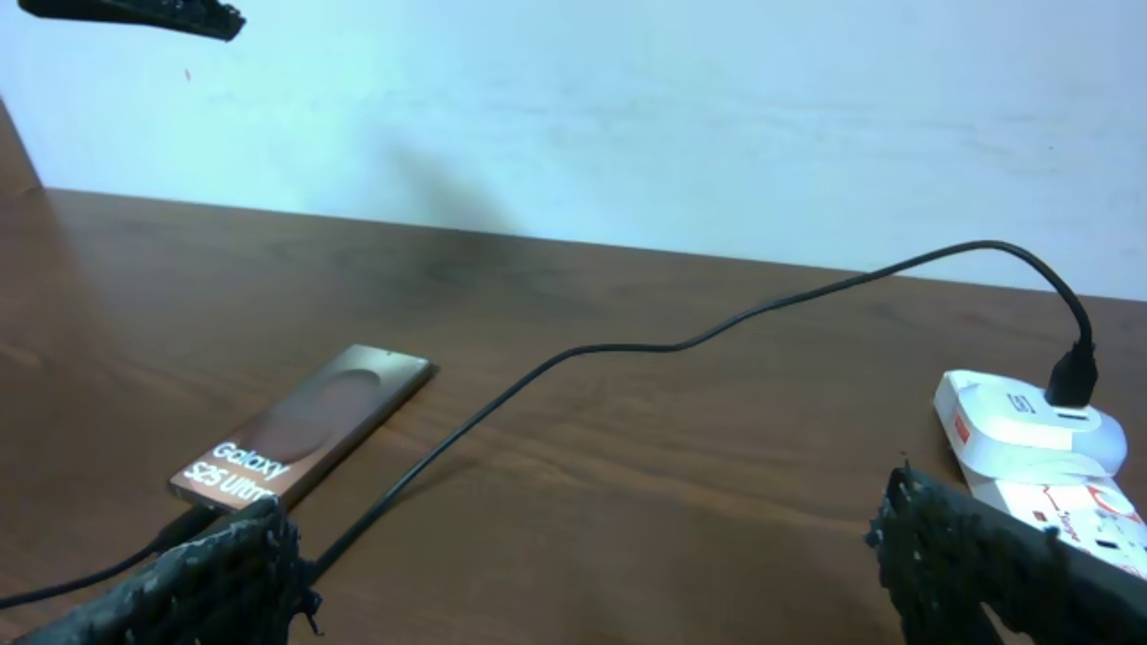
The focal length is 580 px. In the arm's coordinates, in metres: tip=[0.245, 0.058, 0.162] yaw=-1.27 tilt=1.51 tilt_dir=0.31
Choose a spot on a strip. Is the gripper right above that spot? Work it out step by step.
Strip: at (1074, 509)
Spot straight below the gripper: below the picture
Gap right in the picture ≈ 0.243 m
Gap up in the picture ≈ 0.137 m
Picture right, in the arm's axes = (cos(yaw), sin(yaw)) = (cos(-1.27), sin(-1.27)) = (0.296, -0.955)
Picture up, in the arm's axes = (-sin(yaw), cos(yaw)) = (0.955, 0.296)
Move = gap right * picture right + gap up * picture up = 0.243 * (0.296, -0.955) + 0.137 * (0.955, 0.296) = (0.203, -0.192) m
Goal = tip + move = (0.245, 0.058) + (0.203, -0.192) = (0.448, -0.134) m
Distance to move = sqrt(0.203^2 + (-0.192)^2) = 0.279 m
Lined up (within 0.02 m)? 0.279 >= 0.02, so no
